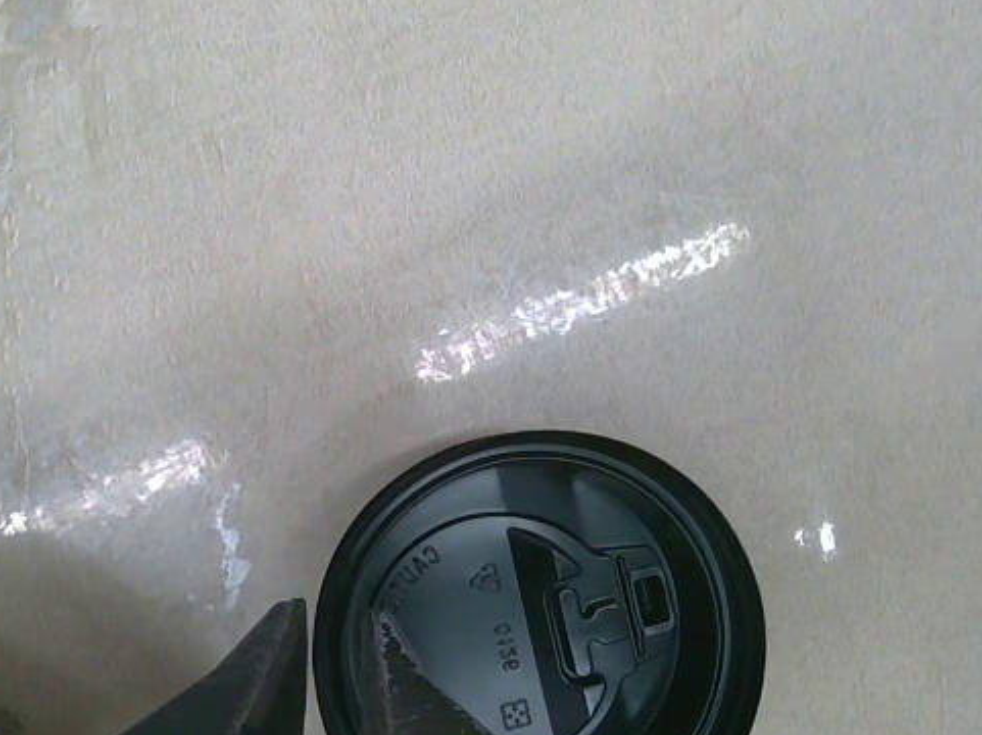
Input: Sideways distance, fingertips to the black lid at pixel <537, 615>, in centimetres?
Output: right: 4.3 cm
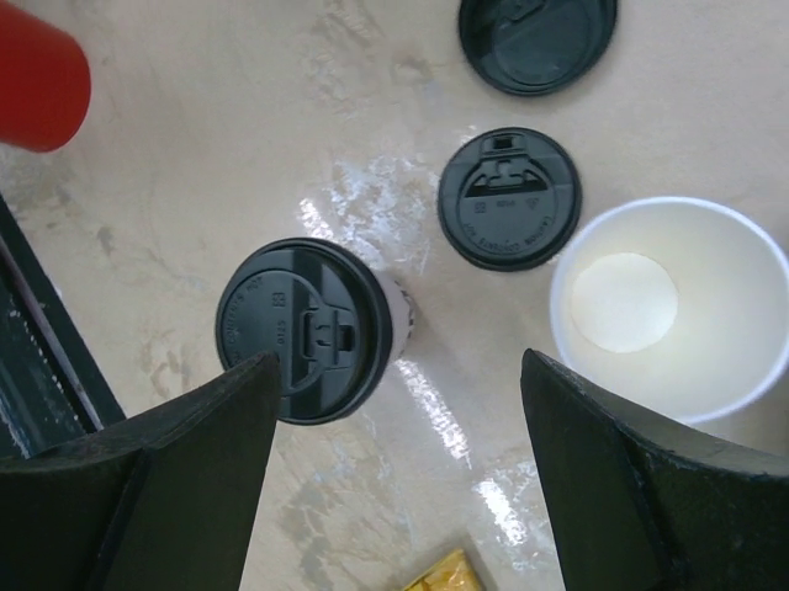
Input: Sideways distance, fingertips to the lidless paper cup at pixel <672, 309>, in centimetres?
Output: right: 15.6 cm
